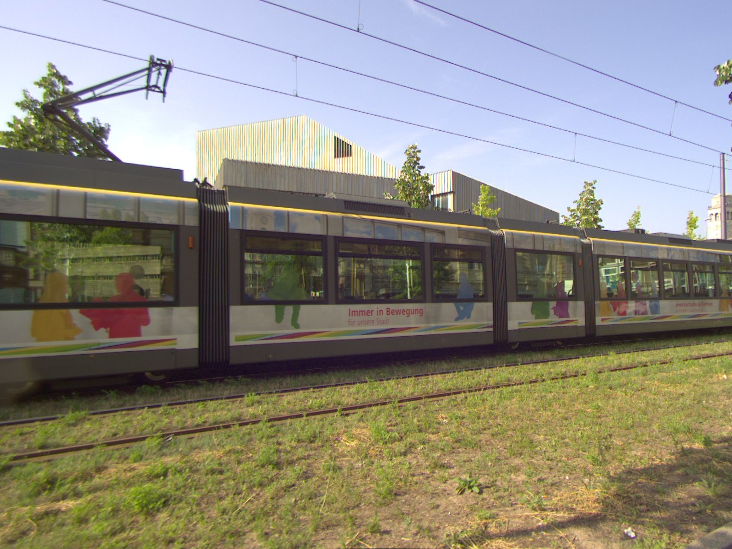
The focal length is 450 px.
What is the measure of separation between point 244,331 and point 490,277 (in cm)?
593

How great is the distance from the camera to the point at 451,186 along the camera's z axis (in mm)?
61497

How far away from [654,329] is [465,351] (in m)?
9.76

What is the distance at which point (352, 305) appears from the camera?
888 cm

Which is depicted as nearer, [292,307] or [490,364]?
[292,307]

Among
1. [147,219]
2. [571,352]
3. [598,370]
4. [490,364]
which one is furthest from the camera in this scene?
[571,352]

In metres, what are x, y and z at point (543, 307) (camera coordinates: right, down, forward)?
(4.63, 0.83, 11.52)

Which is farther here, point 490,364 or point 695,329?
point 695,329

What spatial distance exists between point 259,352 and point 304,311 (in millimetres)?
1068

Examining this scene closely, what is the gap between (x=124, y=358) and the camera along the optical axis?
22.9 ft

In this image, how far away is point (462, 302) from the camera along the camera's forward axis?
10.2 metres

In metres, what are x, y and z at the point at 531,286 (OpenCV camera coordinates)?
(4.27, 0.30, 11.41)

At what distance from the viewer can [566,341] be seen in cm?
1264

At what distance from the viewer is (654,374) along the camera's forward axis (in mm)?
7514

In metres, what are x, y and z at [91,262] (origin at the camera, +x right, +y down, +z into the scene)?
(-4.12, -0.18, 6.97)

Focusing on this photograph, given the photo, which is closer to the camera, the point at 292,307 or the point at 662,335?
the point at 292,307

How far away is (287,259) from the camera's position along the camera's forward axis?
837cm

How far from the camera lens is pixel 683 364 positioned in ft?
27.8

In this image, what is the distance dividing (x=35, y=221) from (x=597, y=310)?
1290cm

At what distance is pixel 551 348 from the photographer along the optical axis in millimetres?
11268

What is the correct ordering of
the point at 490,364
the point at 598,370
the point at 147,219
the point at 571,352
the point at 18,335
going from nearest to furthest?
the point at 18,335, the point at 147,219, the point at 598,370, the point at 490,364, the point at 571,352

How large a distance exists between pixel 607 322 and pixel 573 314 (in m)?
1.65

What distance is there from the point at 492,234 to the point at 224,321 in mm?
6502
